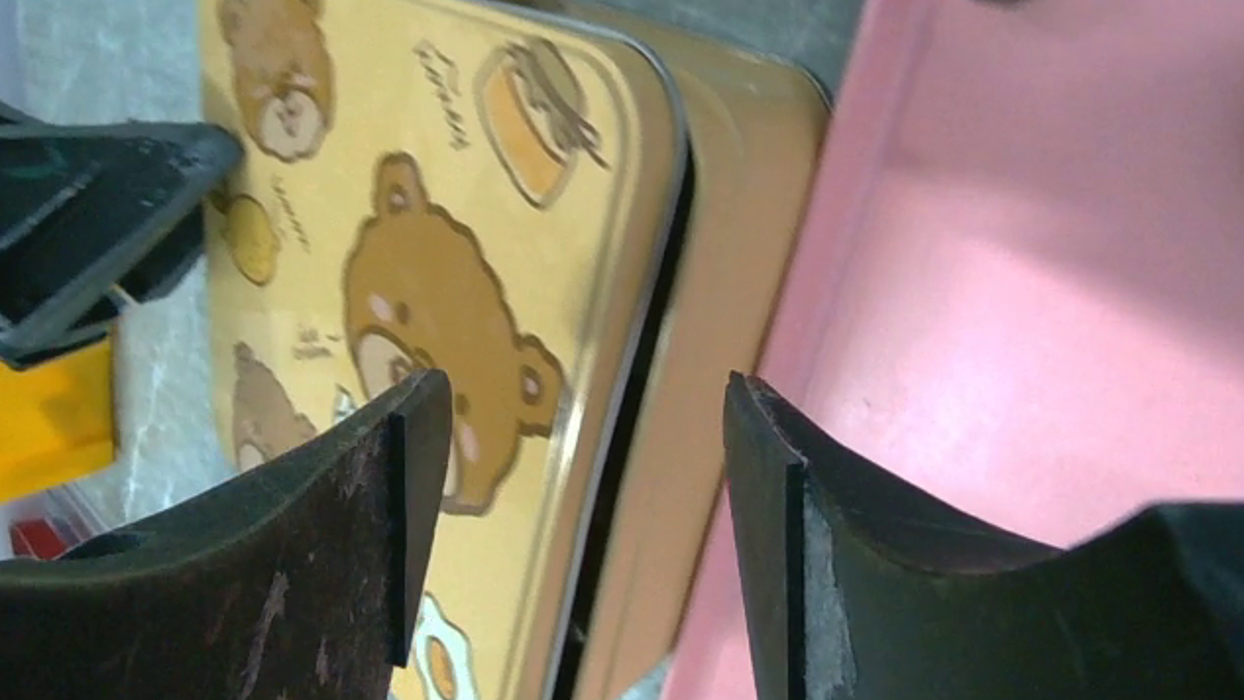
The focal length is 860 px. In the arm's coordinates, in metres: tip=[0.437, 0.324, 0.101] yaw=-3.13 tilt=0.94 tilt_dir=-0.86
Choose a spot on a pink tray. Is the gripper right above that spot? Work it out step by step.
Pink tray: pixel (1087, 337)
Going straight down, the gripper lands at: (814, 312)
Gap right in the picture ≈ 0.059 m
Gap up in the picture ≈ 0.003 m
Picture right, in the arm's axes = (cos(yaw), sin(yaw)) = (cos(-3.13), sin(-3.13)) = (-1.000, -0.012)
Picture up, in the arm's axes = (-sin(yaw), cos(yaw)) = (0.012, -1.000)
Move = gap right × picture right + gap up × picture up = 0.059 × (-1.000, -0.012) + 0.003 × (0.012, -1.000) = (-0.059, -0.004) m
Goal = tip + move = (0.437, 0.324) + (-0.059, -0.004) = (0.378, 0.320) m
Distance to move = √((-0.059)² + (-0.004)²) = 0.059 m
Lined up (within 0.02 m)? 0.059 ≥ 0.02, so no
